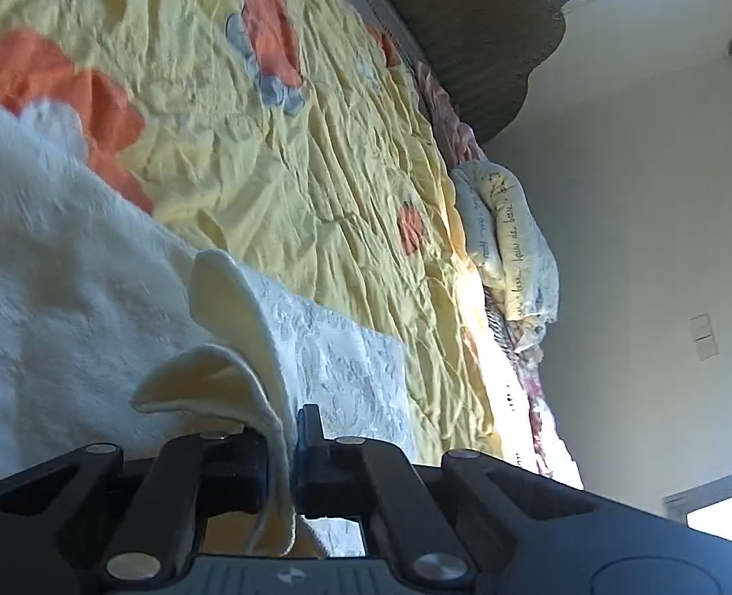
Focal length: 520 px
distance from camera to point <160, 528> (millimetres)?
65 millimetres
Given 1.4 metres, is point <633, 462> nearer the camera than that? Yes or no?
no
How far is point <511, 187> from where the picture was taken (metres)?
1.074 metres
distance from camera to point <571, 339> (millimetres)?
1988 millimetres
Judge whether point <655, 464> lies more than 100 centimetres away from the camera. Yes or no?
yes
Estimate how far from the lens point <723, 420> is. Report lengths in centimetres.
165.8 centimetres
